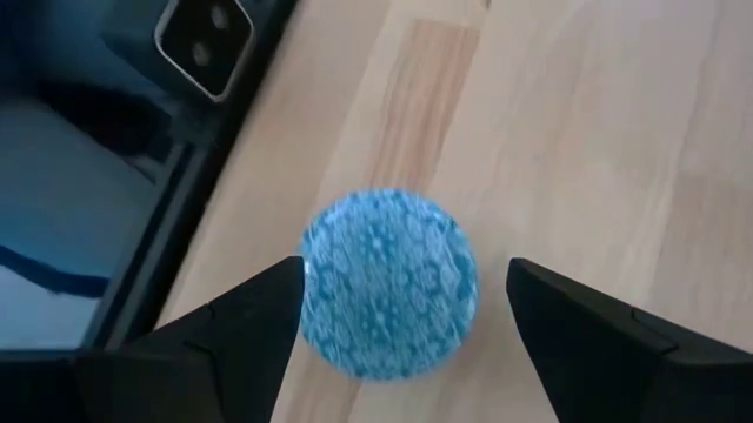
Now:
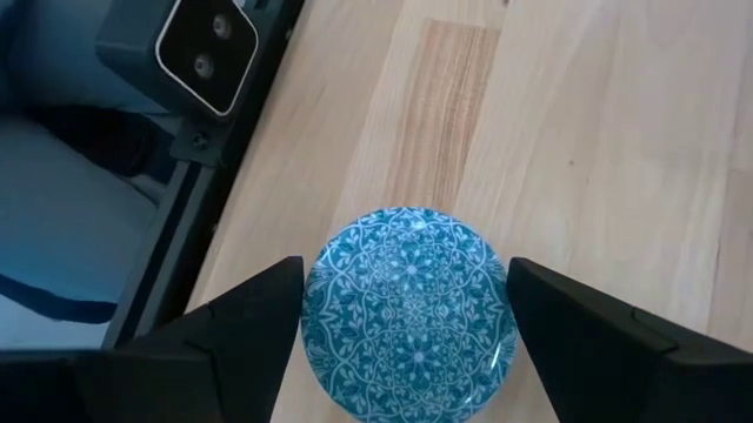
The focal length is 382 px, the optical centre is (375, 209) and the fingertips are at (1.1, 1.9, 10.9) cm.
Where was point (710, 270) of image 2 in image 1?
[653, 262]
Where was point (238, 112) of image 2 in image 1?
[232, 97]
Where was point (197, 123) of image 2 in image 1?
[193, 107]
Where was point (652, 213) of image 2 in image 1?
[605, 208]
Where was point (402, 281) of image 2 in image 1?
[368, 252]
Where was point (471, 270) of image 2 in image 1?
[431, 244]
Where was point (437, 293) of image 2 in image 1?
[398, 263]
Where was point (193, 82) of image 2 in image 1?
[190, 68]
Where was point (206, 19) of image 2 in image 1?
[205, 10]
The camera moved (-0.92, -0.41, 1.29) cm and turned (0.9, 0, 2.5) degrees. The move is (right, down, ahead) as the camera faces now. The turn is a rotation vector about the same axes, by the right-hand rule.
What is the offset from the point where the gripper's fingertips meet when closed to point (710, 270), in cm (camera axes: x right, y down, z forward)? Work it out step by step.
Same point in image 1: (653, 262)
Lens distortion: small
With the camera's turn undone = (653, 262) rotated by (-0.9, 0, -2.5) degrees = (656, 256)
Disparity in x = 656 − 710 = -54 px
Pixels from centre = 656 − 375 = 281 px
Depth = (focal length × move right − pixels from centre × move ahead) ÷ disparity = (382 × (-0.92) − 281 × 1.29) ÷ (-54) = (-351.44 − 362.49) ÷ (-54) = -713.93 ÷ (-54) = 13.2 cm
Right of the camera = (x − centre x) × depth ÷ focal length = (710 − 375) × 13.2 ÷ 382 = 11.6 cm
Down from the camera = (y − centre y) × depth ÷ focal length = (270 − 209) × 13.2 ÷ 382 = 2.1 cm
Offset = (right, down, depth) − fingertips = (11.6, 2.1, 13.2) − (1.1, 1.9, 10.9) = (10.5, 0.2, 2.3) cm
Would closing now pinch that exact spot? no
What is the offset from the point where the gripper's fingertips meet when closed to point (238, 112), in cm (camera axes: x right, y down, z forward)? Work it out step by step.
Same point in image 1: (232, 97)
Lens distortion: small
With the camera's turn undone = (232, 97) rotated by (-0.9, 0, -2.5) degrees = (228, 110)
Disparity in x = 228 − 238 = -10 px
Pixels from centre = 228 − 375 = -147 px
Depth = (focal length × move right − pixels from centre × move ahead) ÷ disparity = (382 × (-0.92) − (-147) × 1.29) ÷ (-10) = (-351.44 − (-189.63)) ÷ (-10) = -161.81 ÷ (-10) = 16.2 cm
Right of the camera = (x − centre x) × depth ÷ focal length = (238 − 375) × 16.2 ÷ 382 = -5.8 cm
Down from the camera = (y − centre y) × depth ÷ focal length = (112 − 209) × 16.2 ÷ 382 = -4.1 cm
Offset = (right, down, depth) − fingertips = (-5.8, -4.1, 16.2) − (1.1, 1.9, 10.9) = (-6.9, -6.0, 5.3) cm
Would closing now pinch that exact spot? no
